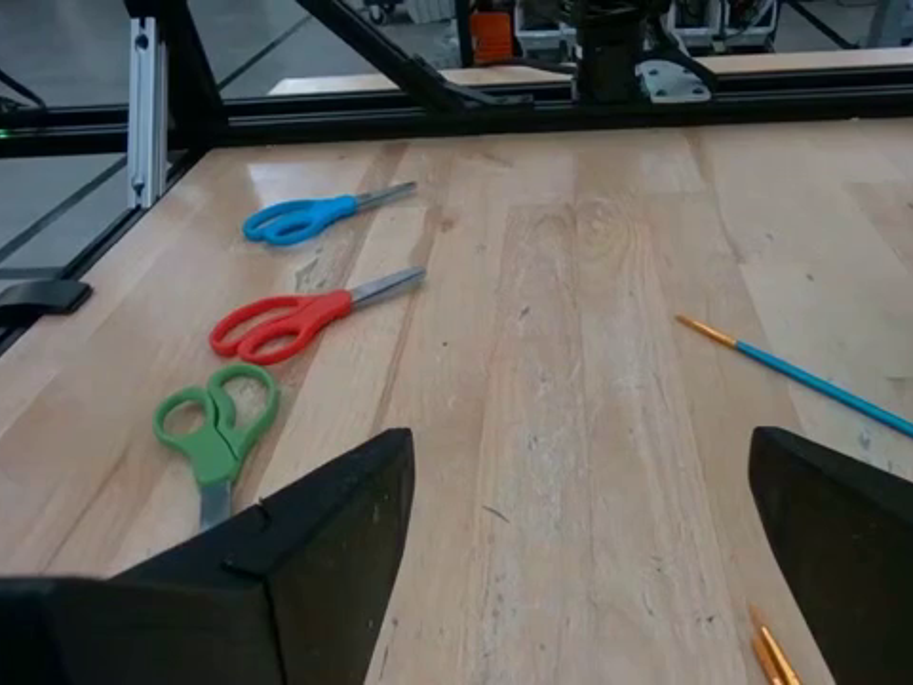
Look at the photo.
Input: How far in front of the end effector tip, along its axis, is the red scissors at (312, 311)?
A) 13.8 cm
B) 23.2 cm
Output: B)
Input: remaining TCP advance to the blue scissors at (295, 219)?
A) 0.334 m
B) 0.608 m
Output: A)
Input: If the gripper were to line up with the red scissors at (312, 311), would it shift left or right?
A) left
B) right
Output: A)
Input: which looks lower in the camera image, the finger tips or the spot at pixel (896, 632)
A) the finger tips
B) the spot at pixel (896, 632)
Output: B)
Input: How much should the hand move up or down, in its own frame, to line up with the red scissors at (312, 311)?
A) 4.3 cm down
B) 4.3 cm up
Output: A)
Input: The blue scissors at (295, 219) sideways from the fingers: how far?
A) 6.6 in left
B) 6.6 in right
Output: A)
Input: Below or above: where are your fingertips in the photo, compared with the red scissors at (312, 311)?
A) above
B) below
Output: B)
